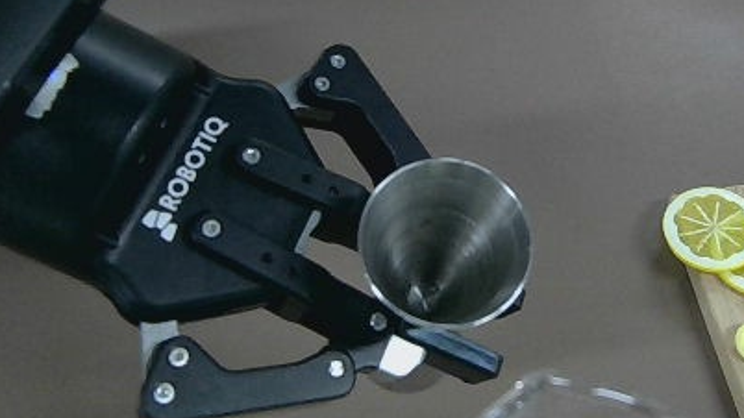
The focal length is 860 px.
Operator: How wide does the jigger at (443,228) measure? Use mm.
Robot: Approximately 49 mm.
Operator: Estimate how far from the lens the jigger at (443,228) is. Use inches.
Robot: Roughly 10.3 in.
